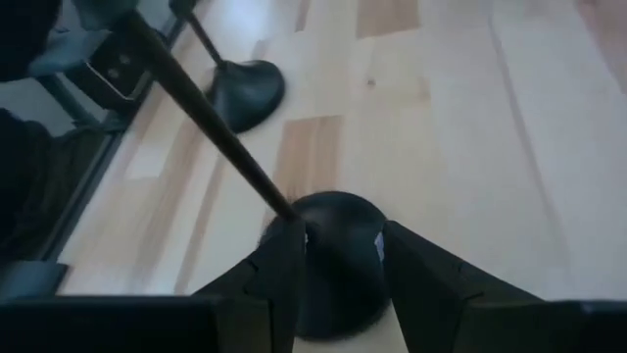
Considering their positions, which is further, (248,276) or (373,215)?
(373,215)

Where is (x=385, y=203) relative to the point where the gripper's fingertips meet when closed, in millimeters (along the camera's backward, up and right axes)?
(-43, 7, 23)

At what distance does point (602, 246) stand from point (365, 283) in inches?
3.46

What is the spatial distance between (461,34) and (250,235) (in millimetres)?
178

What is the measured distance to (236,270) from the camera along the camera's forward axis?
0.070 meters

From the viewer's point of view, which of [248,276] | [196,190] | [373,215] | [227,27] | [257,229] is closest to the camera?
[248,276]

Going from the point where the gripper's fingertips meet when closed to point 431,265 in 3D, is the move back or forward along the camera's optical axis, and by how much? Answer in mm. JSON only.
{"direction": "back", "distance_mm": 38}

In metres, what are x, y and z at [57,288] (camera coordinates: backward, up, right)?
(-0.185, -0.064, -0.151)

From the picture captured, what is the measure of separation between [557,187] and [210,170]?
181 mm

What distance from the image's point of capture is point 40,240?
21.2 centimetres

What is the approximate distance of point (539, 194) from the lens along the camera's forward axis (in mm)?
133

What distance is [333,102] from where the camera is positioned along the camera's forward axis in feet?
0.660

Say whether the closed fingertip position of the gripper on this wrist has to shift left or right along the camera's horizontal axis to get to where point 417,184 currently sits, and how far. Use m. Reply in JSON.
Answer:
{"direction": "right", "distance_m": 0.038}

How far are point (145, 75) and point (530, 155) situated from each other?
28.7 cm

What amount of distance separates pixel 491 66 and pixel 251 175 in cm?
16.3

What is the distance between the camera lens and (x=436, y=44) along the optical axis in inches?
7.95

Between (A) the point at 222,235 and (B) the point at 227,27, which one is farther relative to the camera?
(B) the point at 227,27

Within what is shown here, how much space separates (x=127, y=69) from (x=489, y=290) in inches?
11.49

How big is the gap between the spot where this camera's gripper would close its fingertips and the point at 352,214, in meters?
0.037

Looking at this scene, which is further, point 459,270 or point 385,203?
point 385,203

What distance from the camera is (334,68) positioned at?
219mm

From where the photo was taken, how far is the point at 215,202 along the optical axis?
7.27 inches

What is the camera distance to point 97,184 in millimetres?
227

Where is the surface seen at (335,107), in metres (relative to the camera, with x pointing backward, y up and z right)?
(-0.198, 0.044, 0.012)

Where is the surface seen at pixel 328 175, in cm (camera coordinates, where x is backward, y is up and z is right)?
(-17.1, 0.2, 0.7)

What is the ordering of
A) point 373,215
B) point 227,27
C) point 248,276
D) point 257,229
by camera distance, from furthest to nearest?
point 227,27
point 257,229
point 373,215
point 248,276

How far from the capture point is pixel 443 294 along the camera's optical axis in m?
0.064
